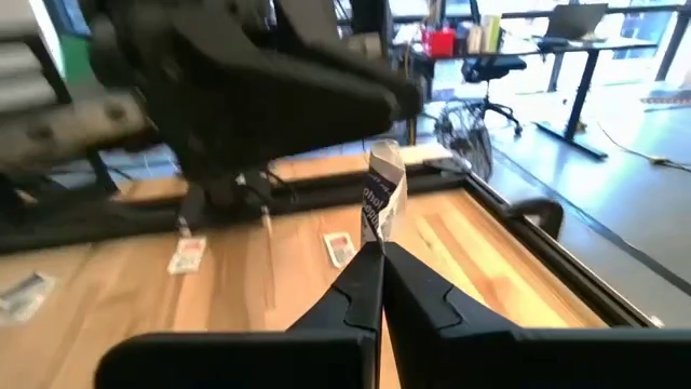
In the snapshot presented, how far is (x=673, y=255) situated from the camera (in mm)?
1676

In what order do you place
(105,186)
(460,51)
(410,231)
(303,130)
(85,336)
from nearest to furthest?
(303,130) < (105,186) < (85,336) < (410,231) < (460,51)

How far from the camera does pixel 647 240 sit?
178.6 cm

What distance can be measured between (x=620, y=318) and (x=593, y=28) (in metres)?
2.813

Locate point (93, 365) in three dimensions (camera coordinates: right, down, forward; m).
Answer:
(-0.230, 0.152, 0.306)

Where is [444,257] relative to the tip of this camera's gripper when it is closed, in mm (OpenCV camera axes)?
(100, 58, 311)

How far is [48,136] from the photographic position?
101 millimetres

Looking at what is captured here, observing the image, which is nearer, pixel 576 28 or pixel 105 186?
pixel 105 186

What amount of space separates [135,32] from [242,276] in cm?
33.7

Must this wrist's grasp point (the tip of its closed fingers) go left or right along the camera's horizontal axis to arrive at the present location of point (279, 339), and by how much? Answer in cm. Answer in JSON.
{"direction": "left", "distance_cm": 1.8}

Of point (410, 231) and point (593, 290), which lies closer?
point (593, 290)

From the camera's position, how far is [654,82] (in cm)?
375.5

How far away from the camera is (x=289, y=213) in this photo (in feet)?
1.670

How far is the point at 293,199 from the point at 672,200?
2.564m

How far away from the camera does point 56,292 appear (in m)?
0.382

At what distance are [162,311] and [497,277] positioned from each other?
0.360 meters

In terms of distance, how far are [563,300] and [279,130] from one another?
36.8cm

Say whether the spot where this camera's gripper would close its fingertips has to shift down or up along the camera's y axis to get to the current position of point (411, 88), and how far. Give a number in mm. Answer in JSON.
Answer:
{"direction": "up", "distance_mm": 49}

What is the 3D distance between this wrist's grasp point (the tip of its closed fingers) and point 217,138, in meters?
0.070

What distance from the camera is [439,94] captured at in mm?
3296

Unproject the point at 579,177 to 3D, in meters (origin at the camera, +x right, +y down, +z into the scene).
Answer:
(1.552, -0.109, 2.374)

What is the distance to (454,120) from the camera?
2.317 m

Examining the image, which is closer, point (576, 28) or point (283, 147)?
point (283, 147)

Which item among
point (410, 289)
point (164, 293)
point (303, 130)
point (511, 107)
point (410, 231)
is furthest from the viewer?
point (511, 107)

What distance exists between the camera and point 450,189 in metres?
0.558

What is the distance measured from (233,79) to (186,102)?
0.018m

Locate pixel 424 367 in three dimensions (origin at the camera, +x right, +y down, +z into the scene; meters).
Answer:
(0.013, 0.032, 0.063)
